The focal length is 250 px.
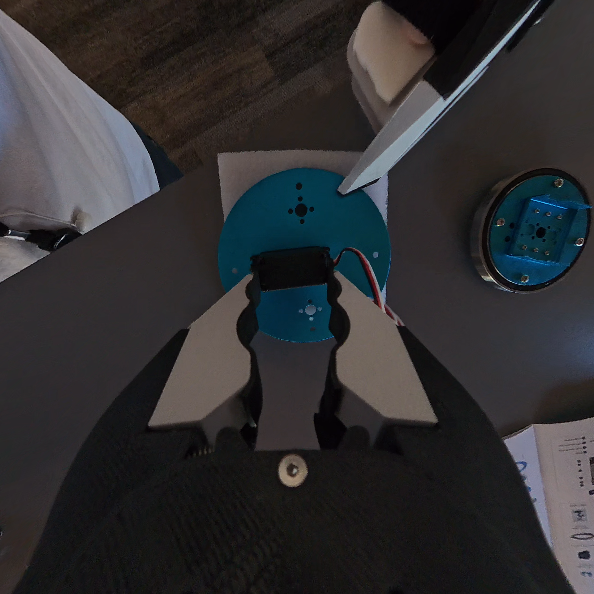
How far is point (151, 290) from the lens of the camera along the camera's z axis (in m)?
0.183

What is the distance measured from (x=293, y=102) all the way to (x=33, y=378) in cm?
144.2

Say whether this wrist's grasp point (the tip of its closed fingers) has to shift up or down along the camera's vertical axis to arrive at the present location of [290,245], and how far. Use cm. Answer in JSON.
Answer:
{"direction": "up", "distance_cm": 2.2}

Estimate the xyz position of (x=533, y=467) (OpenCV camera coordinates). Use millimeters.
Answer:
(243, 175, 256)

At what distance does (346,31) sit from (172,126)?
93.3 cm

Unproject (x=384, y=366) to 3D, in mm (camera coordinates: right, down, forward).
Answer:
(27, 22, 78)

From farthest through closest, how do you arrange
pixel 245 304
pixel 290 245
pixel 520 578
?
pixel 290 245 > pixel 245 304 > pixel 520 578

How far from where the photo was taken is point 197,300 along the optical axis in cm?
18.9

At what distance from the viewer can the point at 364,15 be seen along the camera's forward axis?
0.395 feet

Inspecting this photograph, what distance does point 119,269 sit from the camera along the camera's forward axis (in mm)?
178

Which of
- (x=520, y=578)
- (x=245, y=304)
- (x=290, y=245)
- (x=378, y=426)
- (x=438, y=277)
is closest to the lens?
(x=520, y=578)

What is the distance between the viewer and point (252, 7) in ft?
3.671

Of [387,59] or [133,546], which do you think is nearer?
[133,546]

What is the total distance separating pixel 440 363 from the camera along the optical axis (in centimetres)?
7.9

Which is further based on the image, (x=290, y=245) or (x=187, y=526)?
(x=290, y=245)

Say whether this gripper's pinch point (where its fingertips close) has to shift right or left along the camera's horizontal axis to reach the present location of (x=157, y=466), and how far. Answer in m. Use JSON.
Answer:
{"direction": "left", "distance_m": 0.029}

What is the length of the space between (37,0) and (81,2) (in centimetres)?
16.9

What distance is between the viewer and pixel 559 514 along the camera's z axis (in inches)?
10.54

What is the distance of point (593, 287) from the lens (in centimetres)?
22.7

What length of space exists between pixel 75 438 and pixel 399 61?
12.99 inches

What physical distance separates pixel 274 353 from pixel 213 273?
0.260ft

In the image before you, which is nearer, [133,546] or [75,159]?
[133,546]

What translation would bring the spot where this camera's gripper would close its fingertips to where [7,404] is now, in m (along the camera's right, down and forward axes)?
(-0.215, 0.094, 0.033)

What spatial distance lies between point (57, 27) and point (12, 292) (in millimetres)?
1654

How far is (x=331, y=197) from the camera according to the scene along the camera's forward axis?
166 mm

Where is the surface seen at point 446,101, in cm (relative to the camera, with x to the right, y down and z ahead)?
(7.0, -9.1, 11.6)

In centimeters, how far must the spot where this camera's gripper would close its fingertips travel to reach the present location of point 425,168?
13.5
